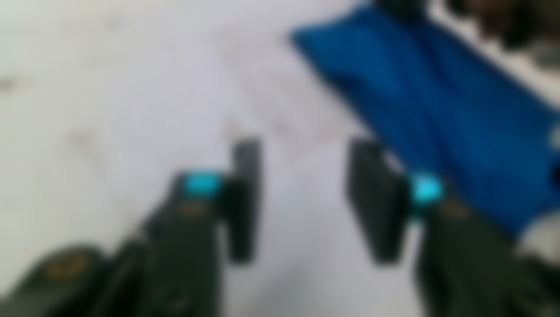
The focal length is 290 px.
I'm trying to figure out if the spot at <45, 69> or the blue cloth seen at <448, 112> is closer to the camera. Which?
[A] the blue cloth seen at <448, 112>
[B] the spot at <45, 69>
B
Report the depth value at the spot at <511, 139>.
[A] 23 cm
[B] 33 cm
A
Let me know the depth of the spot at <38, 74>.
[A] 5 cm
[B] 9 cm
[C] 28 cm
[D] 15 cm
D
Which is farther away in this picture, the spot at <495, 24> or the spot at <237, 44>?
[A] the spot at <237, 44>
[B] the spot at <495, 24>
B
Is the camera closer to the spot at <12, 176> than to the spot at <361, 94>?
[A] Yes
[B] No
A
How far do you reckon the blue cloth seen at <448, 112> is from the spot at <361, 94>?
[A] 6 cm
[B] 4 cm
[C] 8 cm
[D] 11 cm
C
